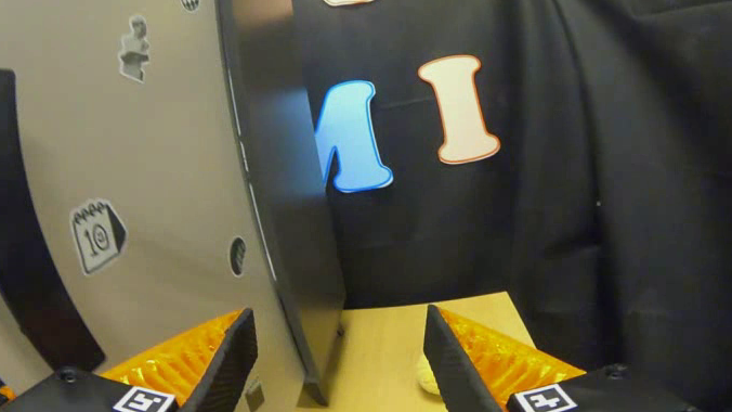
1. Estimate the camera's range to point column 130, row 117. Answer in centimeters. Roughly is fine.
19 cm
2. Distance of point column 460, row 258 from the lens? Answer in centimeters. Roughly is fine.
92 cm
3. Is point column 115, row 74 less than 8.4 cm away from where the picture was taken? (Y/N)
N
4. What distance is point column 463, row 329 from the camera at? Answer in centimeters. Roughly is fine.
13 cm
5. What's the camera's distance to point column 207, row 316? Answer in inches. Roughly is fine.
10 in
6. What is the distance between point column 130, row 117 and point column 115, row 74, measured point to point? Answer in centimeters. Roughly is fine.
4 cm
